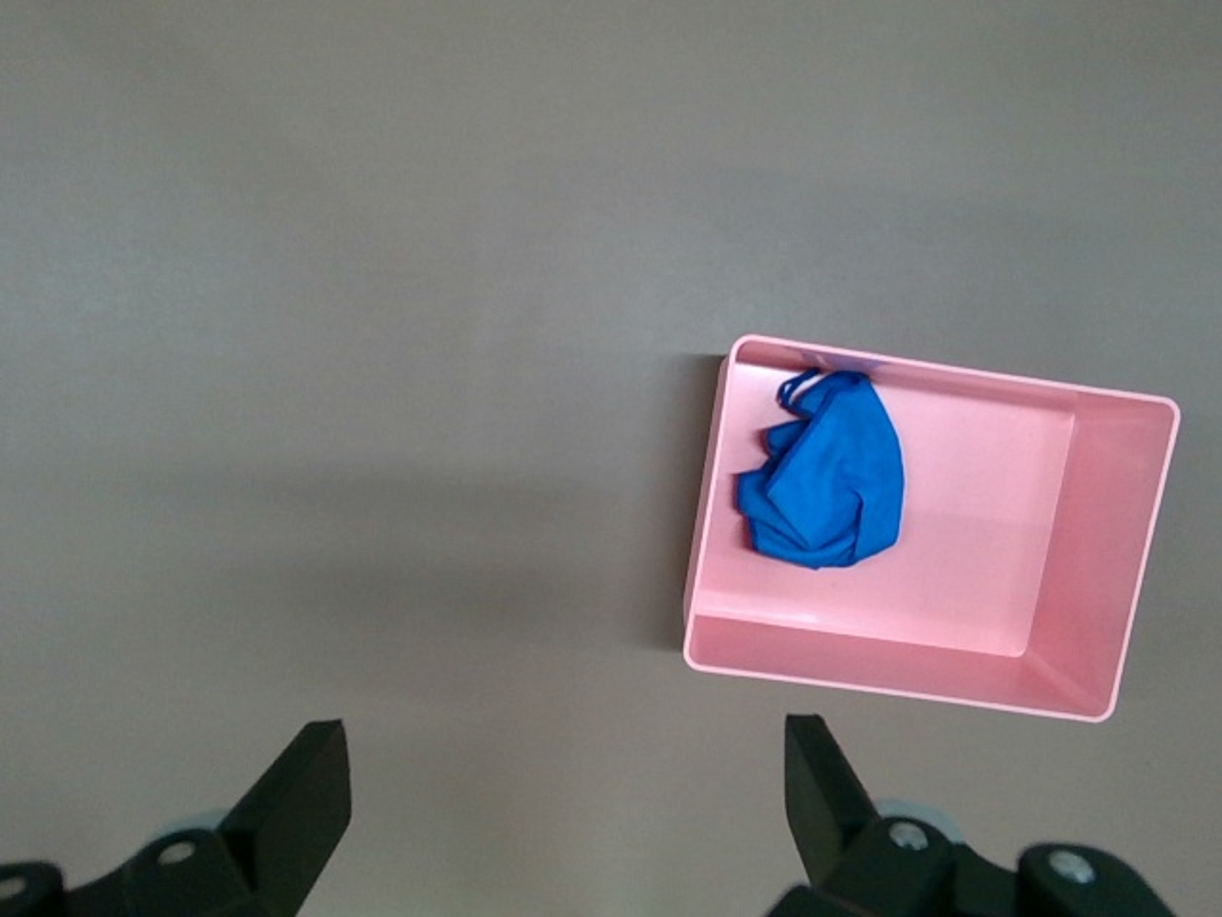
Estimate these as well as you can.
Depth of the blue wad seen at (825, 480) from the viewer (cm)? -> That's 58.0cm.
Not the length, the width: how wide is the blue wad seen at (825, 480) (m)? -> 0.122m wide.
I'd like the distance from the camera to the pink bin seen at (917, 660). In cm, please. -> Its depth is about 61.0cm.
